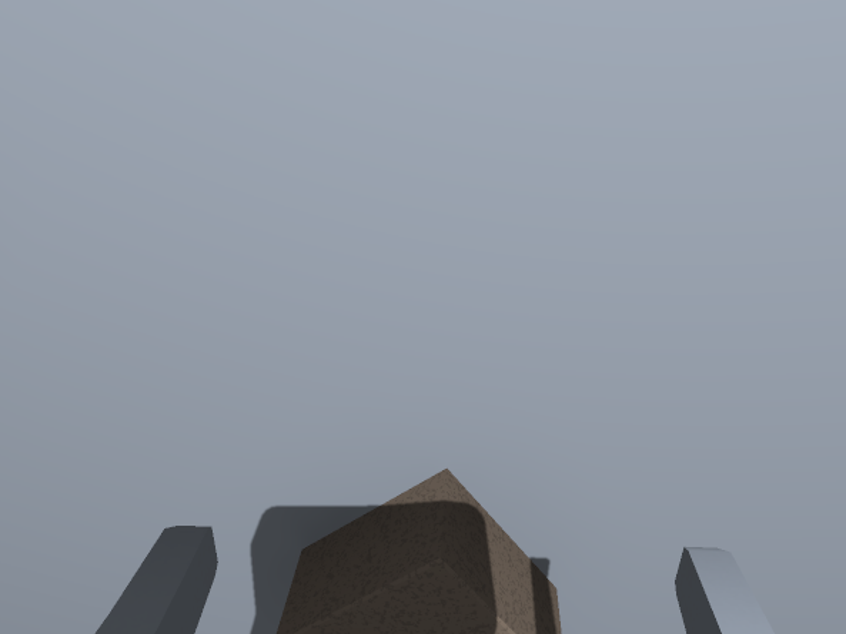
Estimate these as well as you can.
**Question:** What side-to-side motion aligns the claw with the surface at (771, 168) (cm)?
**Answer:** 7.7 right

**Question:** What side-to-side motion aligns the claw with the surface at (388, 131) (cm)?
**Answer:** 1.7 left

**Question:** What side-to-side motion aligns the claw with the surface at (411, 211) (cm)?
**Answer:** 1.2 left

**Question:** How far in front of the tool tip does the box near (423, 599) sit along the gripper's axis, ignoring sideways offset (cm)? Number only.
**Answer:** 5.7

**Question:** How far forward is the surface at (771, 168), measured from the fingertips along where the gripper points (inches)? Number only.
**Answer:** 3.8

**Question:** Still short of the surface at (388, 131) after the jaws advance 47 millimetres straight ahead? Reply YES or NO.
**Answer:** YES.

